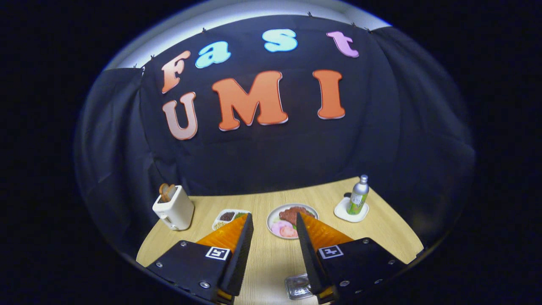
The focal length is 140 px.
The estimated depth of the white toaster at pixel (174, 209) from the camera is 16 inches.
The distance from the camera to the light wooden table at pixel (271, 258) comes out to 13 inches.
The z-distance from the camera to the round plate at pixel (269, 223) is 18 inches.
